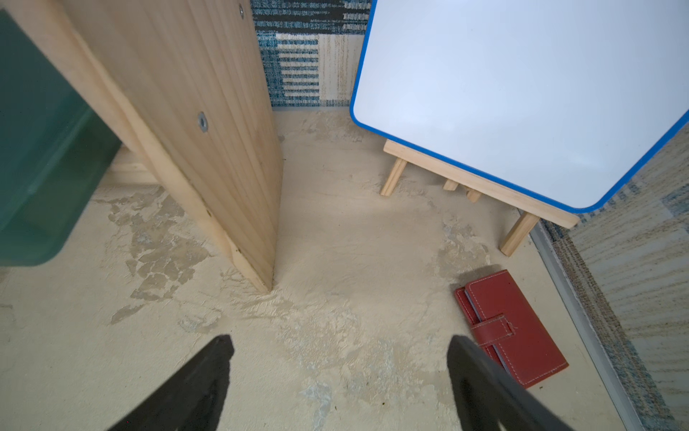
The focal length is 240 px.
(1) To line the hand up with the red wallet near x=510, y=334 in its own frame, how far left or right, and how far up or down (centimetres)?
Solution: 18.7 centimetres to the right / 14.3 centimetres down
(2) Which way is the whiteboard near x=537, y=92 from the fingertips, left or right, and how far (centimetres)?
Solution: 19.0 centimetres to the right
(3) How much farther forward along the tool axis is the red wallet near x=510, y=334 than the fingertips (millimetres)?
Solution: 122 millimetres
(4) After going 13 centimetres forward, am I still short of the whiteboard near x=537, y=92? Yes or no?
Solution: Yes
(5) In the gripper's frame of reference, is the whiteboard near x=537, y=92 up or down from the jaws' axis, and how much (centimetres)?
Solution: 8.1 centimetres up
